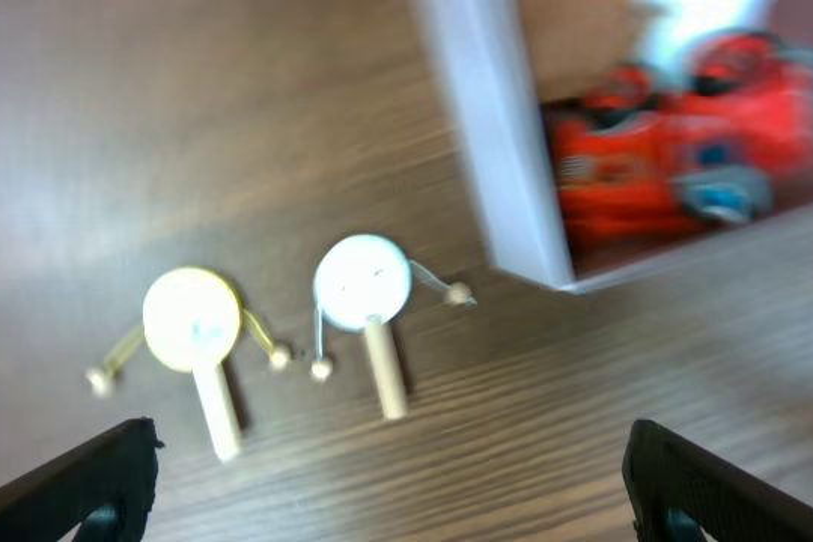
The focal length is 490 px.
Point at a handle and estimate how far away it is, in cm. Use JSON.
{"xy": [390, 390], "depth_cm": 27.0}
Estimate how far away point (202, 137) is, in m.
0.263
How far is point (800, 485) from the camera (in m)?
0.315
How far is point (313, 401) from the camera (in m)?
0.284
